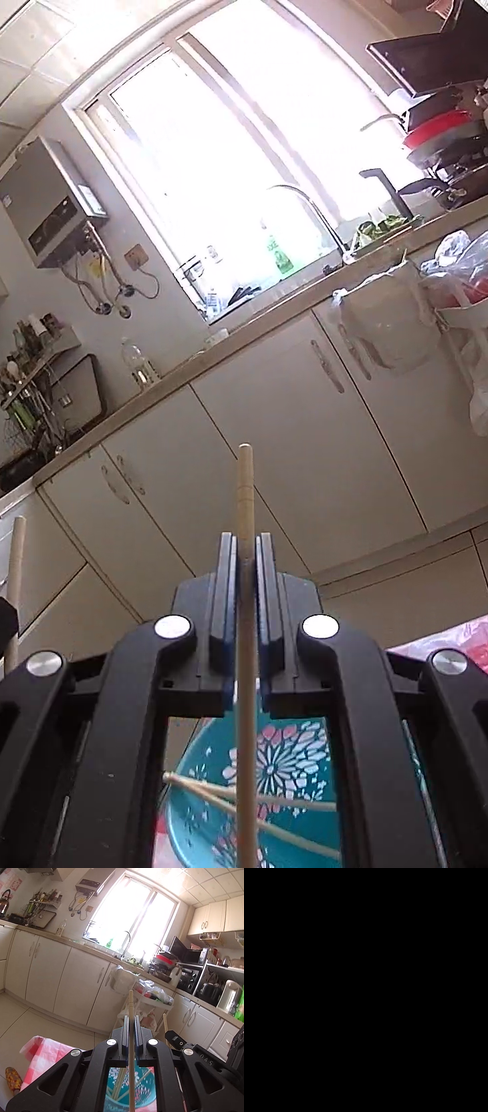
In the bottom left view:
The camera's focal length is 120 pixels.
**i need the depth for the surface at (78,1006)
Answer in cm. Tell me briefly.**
Looking through the camera, the surface at (78,1006) is about 103.5 cm away.

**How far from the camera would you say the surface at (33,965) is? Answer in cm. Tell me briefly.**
The surface at (33,965) sits 84.1 cm from the camera.

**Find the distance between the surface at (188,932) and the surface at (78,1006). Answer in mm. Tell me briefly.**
The real-world distance between the surface at (188,932) and the surface at (78,1006) is approximately 1860 mm.

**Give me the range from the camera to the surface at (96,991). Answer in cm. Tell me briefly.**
The camera is separated from the surface at (96,991) by 102.3 cm.

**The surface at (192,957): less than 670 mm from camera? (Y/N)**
N.

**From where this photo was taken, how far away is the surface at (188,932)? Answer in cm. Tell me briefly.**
The surface at (188,932) appears at a camera distance of 145.2 cm.

